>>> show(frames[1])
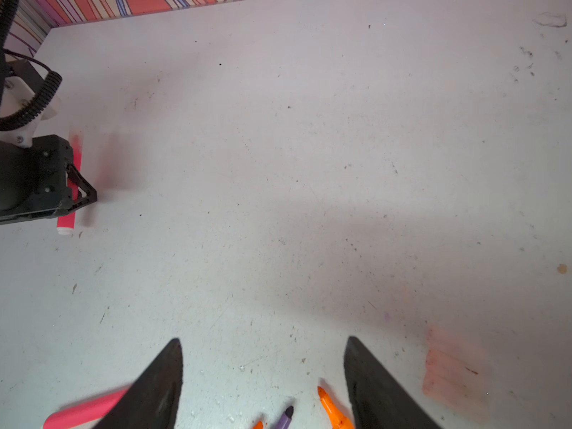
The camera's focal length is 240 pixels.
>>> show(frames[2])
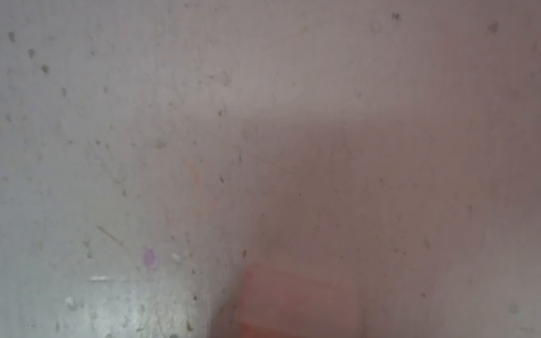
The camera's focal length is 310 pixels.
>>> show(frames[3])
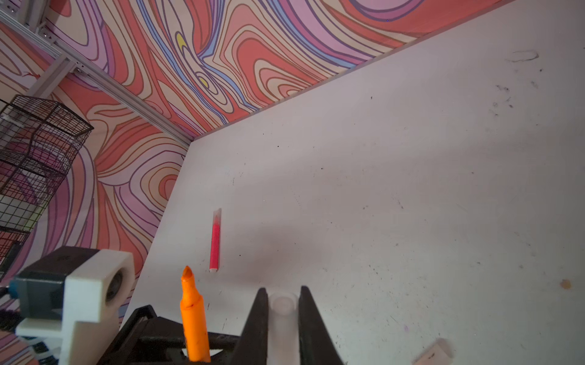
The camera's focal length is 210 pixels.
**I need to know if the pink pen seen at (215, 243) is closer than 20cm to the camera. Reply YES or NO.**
NO

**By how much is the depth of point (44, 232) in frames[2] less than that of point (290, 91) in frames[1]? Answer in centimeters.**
22.5cm

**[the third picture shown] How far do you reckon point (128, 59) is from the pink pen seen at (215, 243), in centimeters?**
54.0cm

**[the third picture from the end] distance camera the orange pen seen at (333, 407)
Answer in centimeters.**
19.0cm

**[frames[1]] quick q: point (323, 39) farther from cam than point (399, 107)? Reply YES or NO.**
YES

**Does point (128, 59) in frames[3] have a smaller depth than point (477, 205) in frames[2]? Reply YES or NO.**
NO

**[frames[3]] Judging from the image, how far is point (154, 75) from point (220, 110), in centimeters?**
19.8cm

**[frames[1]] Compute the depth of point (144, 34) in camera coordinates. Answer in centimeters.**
41.1cm

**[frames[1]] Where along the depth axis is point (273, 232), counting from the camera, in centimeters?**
25.3cm

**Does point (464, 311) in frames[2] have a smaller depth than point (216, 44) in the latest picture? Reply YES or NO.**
YES

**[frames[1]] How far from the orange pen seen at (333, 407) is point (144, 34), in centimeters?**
58.0cm

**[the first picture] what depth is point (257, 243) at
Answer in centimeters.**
25.1cm

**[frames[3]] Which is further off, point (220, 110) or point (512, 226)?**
point (220, 110)

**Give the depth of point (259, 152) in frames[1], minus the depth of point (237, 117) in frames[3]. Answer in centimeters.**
-39.2cm

